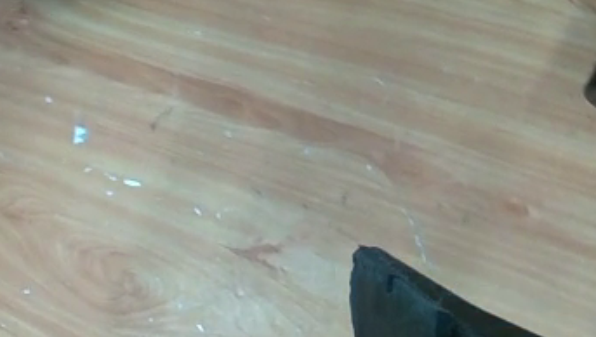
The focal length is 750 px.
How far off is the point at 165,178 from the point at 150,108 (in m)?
0.038

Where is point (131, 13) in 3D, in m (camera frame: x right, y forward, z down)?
(-0.089, 0.389, -0.083)

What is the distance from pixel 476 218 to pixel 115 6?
212 mm

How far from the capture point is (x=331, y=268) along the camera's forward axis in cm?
34.2

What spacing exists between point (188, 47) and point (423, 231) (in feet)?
0.481

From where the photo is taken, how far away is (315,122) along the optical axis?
35.8 centimetres

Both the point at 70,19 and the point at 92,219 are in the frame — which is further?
the point at 70,19

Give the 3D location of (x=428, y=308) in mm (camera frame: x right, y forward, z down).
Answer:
(18, 112, 20)

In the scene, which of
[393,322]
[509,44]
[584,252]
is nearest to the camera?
[393,322]

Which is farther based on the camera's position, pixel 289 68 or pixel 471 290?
pixel 289 68

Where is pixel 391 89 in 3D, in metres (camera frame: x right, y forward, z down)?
(0.041, 0.354, -0.036)

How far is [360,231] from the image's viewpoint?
13.49 inches

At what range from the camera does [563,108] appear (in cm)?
33.8

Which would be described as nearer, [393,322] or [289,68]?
[393,322]

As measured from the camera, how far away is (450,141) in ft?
1.128

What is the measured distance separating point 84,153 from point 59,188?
0.88 inches

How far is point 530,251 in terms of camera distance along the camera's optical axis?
12.93 inches

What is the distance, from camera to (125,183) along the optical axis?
1.211 ft

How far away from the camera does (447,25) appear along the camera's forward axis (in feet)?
1.166

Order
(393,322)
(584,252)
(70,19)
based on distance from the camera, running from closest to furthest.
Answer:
(393,322), (584,252), (70,19)

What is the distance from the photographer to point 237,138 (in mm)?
363

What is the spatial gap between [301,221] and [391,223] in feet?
0.131

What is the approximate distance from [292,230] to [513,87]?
114mm
